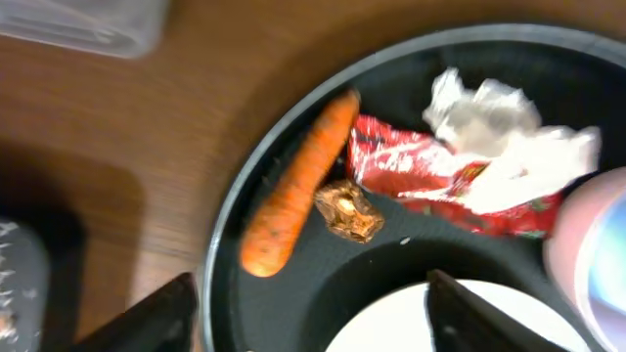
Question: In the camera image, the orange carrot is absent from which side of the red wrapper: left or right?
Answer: Right

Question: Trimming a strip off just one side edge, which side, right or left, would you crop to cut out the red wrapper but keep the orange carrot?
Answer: Right

